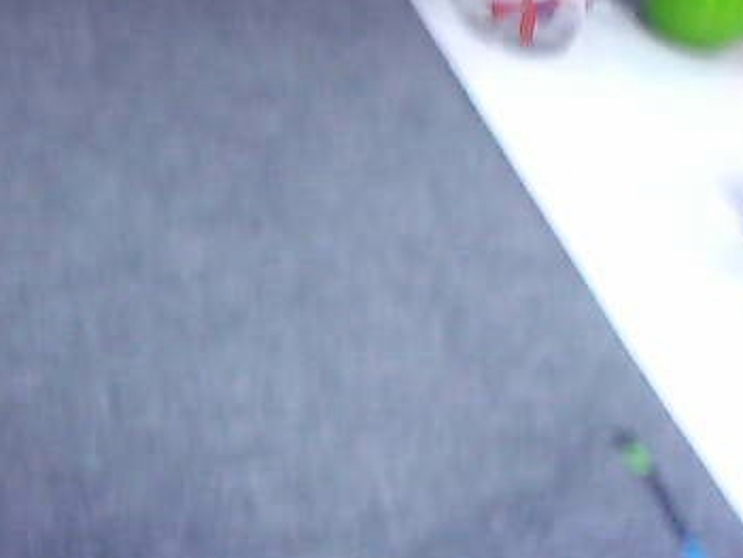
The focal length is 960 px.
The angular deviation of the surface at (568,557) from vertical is 85°.
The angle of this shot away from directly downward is 48°.
